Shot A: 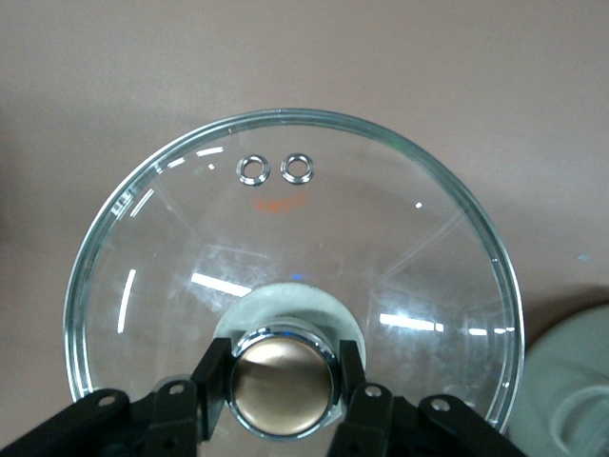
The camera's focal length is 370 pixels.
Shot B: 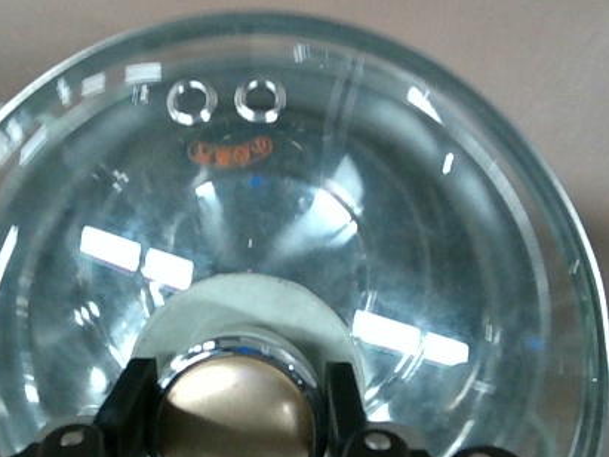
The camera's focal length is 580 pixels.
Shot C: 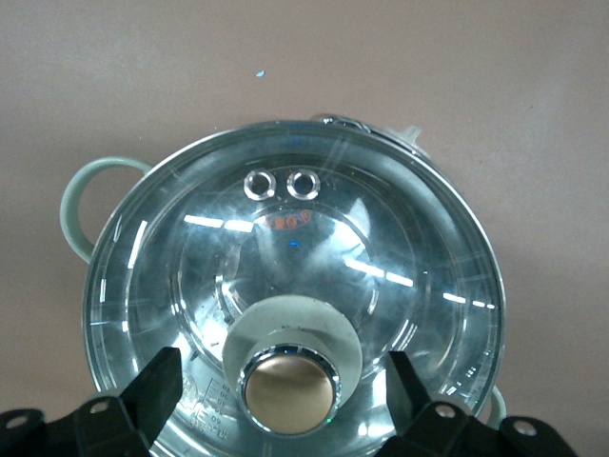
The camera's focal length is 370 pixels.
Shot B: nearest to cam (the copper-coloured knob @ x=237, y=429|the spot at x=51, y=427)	the copper-coloured knob @ x=237, y=429
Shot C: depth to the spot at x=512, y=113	12.5 inches
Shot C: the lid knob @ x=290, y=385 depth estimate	5.9 inches
